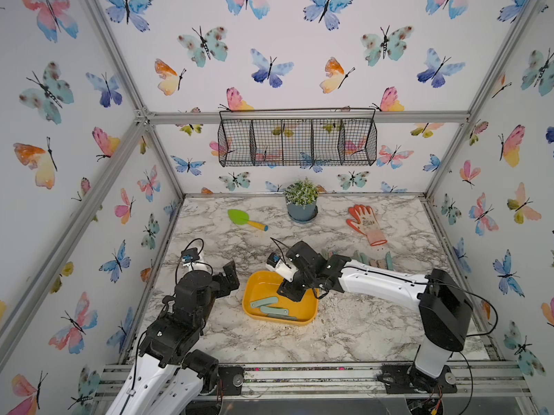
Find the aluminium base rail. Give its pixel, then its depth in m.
(338, 380), 0.765 m
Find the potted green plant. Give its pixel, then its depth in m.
(302, 195), 1.014 m
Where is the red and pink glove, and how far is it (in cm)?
(368, 225), 110.3 cm
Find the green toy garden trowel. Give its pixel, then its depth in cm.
(237, 216), 115.8 cm
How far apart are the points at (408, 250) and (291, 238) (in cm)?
46.8
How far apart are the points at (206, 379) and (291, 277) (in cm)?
32.7
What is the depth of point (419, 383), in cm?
65.0
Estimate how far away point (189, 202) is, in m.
1.210
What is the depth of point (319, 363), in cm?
78.8
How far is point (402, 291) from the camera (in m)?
0.496
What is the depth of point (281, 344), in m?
0.822
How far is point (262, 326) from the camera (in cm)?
85.7
